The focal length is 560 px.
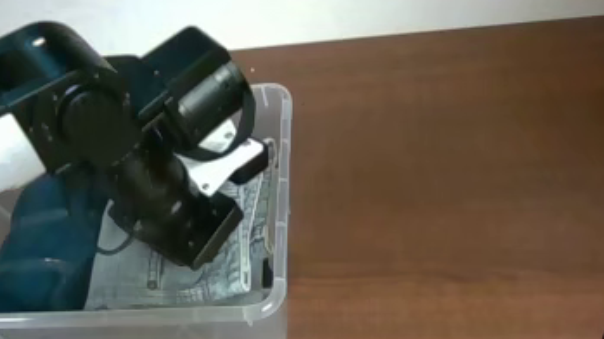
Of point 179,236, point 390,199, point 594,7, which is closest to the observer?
point 179,236

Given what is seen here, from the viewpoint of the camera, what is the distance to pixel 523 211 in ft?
2.132

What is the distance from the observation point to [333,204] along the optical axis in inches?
26.93

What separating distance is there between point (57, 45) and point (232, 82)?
4.73 inches

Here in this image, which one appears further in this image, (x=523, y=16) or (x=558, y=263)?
(x=523, y=16)

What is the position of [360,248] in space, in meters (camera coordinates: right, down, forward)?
(0.066, 0.089, 0.643)

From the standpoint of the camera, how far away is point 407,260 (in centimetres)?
62.7

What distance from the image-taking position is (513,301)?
0.584 metres

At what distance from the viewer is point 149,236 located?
443 millimetres

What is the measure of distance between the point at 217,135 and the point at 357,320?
26.0 cm

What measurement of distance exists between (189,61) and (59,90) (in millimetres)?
101

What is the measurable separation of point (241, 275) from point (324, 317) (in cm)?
12.3

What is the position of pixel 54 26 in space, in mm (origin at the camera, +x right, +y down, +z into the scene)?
(-152, -88, 338)

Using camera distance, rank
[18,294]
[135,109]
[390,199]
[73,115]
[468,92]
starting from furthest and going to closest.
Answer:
[468,92], [390,199], [18,294], [135,109], [73,115]

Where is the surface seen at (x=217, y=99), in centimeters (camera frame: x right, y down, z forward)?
(-6.0, -4.9, 39.3)

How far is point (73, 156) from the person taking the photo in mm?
327

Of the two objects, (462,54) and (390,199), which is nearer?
(390,199)

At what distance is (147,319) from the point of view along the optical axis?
18.94 inches

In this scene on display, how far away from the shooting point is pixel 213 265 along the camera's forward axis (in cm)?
53.2

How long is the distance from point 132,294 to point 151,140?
204 millimetres

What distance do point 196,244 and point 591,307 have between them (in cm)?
40.2

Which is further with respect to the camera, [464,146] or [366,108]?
[366,108]

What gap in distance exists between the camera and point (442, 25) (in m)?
0.859
